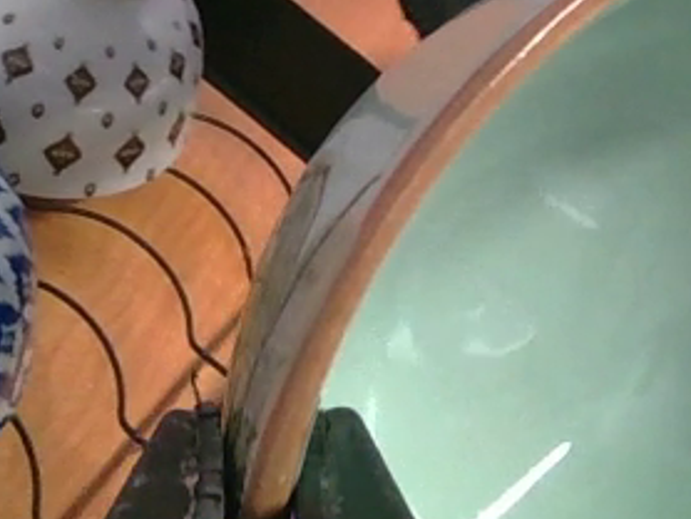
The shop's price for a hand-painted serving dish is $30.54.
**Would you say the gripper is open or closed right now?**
Closed on a rim

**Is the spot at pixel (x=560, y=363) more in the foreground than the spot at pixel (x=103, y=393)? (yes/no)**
yes

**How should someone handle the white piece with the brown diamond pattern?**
Lift it gently and keep it from knocking against the other dishes, since it could chip.

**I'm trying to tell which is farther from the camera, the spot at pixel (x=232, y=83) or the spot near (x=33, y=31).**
the spot at pixel (x=232, y=83)

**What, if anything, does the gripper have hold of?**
It is gripping the brown rim of a bowl with a pale green inside.

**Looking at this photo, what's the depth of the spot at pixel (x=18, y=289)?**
about 0.220 metres

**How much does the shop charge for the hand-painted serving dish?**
The shop charges $30.54 for the dish.

